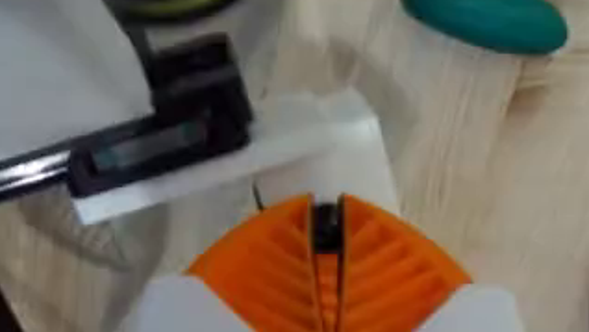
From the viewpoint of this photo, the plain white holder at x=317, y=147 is 19 centimeters away.
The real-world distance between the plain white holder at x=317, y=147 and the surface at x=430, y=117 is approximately 21 centimeters.
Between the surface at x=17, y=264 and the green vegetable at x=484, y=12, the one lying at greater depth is the surface at x=17, y=264.
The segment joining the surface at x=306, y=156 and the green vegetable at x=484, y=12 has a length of 18 centimeters.
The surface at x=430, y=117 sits 38 centimeters from the camera.
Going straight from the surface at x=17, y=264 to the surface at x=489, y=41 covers 29 centimeters.
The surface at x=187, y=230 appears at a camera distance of 39 centimeters.
